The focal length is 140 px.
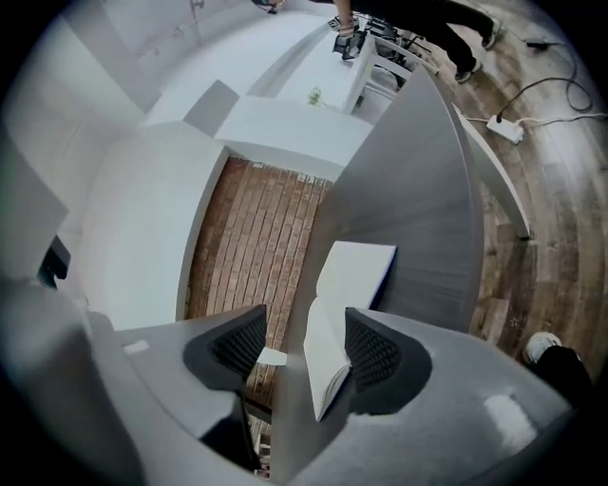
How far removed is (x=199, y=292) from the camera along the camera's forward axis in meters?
0.759

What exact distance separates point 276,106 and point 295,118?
161 millimetres

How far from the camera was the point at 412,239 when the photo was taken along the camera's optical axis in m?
0.113

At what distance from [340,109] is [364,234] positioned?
1.097 meters

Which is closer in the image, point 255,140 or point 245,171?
point 255,140

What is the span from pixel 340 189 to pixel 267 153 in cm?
56.4

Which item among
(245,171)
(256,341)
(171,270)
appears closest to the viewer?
(256,341)

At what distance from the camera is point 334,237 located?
1.219 ft

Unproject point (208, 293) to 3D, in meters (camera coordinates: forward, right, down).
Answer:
(0.766, -0.591, 0.339)

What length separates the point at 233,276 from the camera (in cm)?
79.2

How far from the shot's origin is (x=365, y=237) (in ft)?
0.695

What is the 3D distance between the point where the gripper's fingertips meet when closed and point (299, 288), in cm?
65.0

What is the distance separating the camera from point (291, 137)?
27.26 inches

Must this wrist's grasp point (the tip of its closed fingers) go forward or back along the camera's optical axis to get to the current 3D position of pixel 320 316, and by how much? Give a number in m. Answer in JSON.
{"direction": "forward", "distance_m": 0.165}

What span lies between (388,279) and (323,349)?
0.574ft

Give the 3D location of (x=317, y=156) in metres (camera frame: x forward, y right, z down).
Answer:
(0.698, 0.073, -0.440)

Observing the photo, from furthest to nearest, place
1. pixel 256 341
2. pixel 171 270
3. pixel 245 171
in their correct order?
pixel 245 171 > pixel 171 270 > pixel 256 341

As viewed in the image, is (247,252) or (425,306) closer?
(425,306)

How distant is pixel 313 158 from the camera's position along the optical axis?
0.709m

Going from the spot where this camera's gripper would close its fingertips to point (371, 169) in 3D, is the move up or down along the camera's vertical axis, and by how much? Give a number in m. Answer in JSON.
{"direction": "up", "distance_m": 0.182}

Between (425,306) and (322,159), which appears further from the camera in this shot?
(322,159)

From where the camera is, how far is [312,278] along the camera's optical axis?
0.512 meters

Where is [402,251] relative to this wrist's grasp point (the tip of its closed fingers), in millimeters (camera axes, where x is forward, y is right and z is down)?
(17, 102, -41)

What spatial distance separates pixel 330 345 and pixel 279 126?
965 mm

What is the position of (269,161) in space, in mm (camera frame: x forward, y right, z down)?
(827, -217, -486)

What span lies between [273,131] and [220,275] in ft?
2.930

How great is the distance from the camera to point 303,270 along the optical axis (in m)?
0.748
